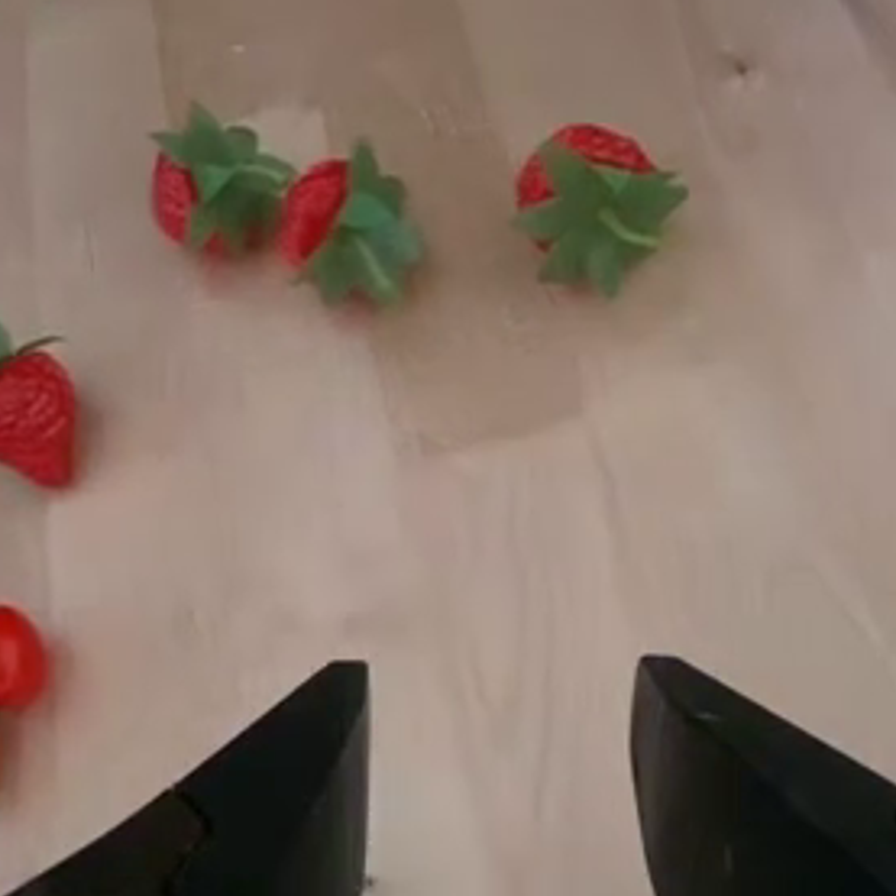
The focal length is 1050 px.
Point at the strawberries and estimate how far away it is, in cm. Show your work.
Pixel: (318, 208)
Edge pixels: (305, 175), (403, 292)
Apparent span = sqrt((403 - 305)^2 + (292 - 175)^2) = 153 px
Real span ≈ 3.7 cm
Depth = focal length * real span / apparent span = 1050 * 3.7 / 153 = 25.4 cm
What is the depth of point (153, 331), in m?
0.290
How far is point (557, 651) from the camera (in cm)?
22.7
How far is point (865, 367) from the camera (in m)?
0.233
